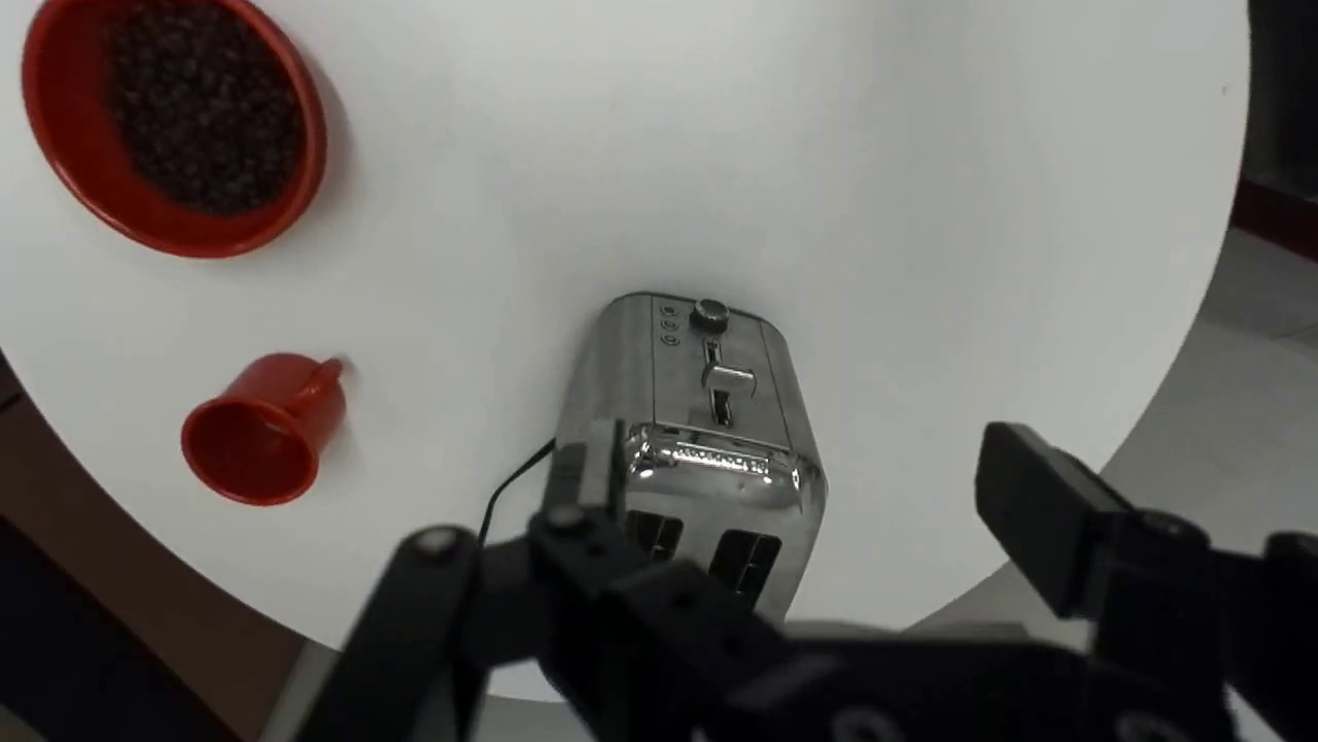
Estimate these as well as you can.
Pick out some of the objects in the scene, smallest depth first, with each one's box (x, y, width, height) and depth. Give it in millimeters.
silver toaster: [556, 294, 271, 327], 397 mm
red bowl: [22, 0, 304, 259], 468 mm
dark coffee bean: [104, 0, 200, 216], 492 mm
red mug: [181, 353, 165, 153], 566 mm

